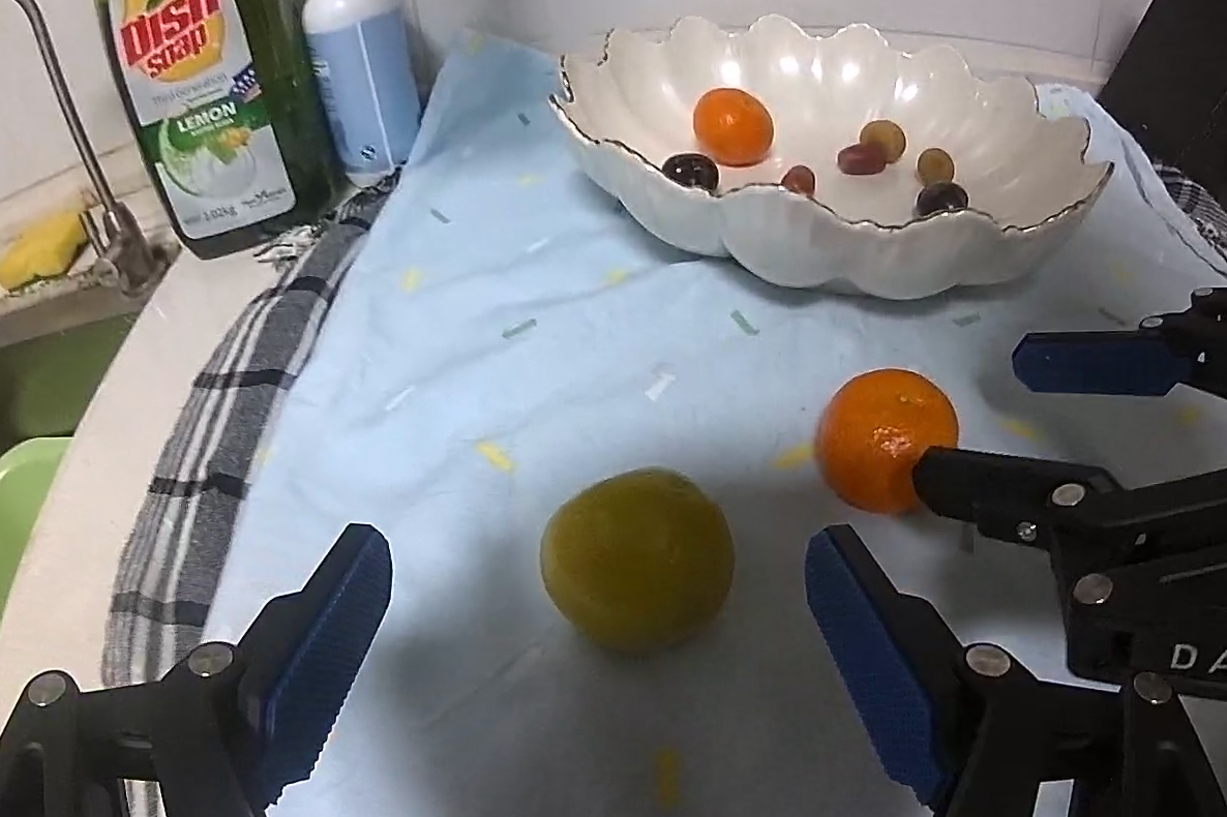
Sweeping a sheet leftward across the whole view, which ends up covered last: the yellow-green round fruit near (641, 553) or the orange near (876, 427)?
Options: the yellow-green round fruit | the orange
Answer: the yellow-green round fruit
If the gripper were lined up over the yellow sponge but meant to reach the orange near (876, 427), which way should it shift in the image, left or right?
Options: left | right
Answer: right
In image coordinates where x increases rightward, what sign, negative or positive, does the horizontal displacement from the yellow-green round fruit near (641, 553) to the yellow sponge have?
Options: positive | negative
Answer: negative
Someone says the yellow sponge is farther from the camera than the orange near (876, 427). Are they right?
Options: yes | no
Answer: yes
